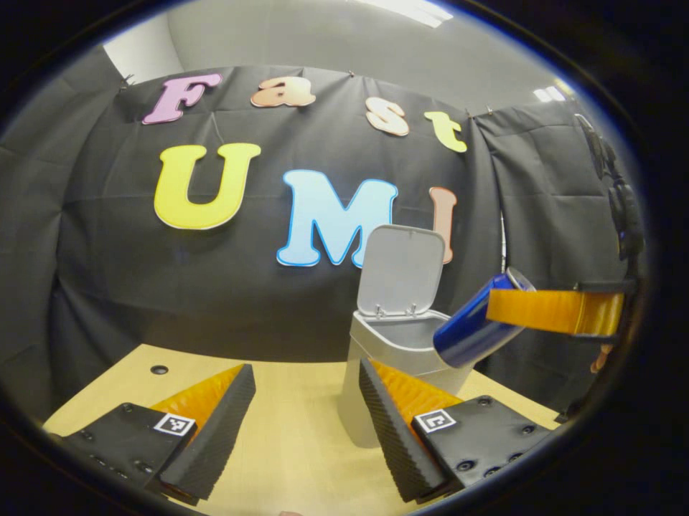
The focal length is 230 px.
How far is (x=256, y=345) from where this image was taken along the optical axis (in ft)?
2.307

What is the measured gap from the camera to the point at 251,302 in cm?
68.9

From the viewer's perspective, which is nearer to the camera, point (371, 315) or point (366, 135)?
point (371, 315)

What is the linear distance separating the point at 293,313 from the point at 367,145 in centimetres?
77.9

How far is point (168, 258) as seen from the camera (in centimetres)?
58.2

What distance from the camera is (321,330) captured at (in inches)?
30.43

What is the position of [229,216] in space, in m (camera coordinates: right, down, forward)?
(-0.359, -0.156, 0.651)

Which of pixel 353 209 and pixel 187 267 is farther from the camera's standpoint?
pixel 353 209

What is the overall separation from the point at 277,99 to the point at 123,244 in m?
0.895

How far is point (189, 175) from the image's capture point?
595mm

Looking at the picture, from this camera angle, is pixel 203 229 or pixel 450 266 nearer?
pixel 203 229

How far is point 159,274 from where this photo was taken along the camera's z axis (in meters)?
0.573

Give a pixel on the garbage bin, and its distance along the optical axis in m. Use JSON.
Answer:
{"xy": [391, 359], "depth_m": 0.315}

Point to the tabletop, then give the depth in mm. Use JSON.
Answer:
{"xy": [289, 428], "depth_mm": 386}

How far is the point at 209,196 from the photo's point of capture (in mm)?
636

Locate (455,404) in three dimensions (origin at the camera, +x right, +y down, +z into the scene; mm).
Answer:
(54, 72, 74)

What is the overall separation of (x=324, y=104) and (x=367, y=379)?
1045mm

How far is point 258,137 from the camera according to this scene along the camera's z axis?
685mm

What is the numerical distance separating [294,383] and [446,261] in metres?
0.799
